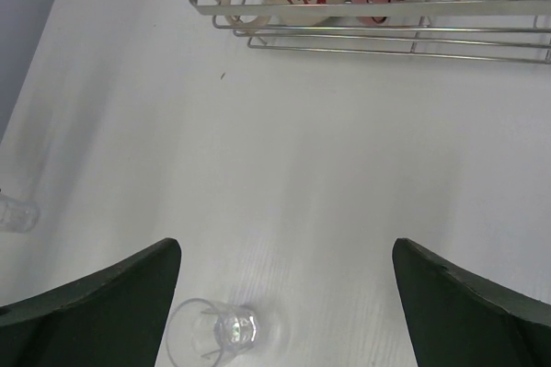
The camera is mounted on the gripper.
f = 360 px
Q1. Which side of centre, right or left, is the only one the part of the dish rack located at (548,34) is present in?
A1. Right

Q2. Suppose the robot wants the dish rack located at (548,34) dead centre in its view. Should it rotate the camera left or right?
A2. Right

